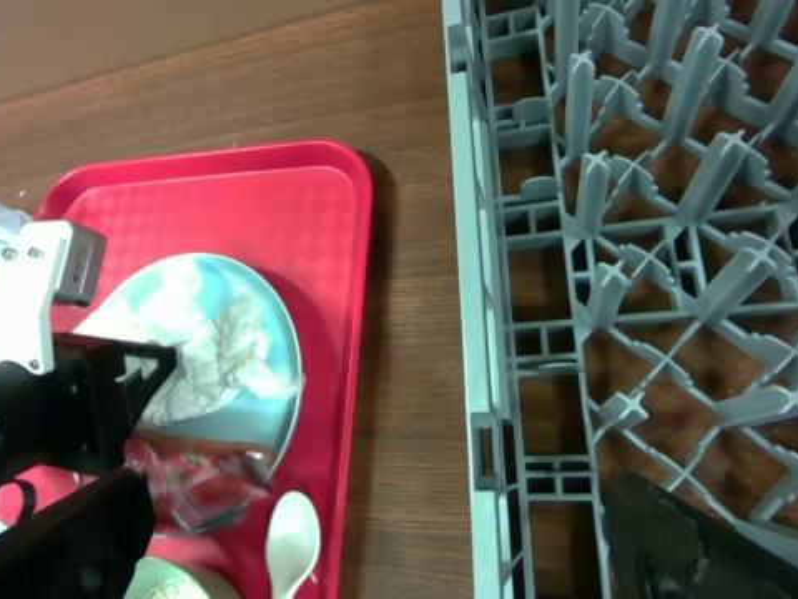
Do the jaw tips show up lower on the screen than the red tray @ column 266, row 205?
Yes.
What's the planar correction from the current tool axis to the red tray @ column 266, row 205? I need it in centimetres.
Move the gripper 8.0 centimetres to the left and 3.1 centimetres down.
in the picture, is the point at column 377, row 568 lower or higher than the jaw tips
The point at column 377, row 568 is lower in the picture.
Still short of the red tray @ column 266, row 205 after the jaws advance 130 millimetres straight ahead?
Yes.
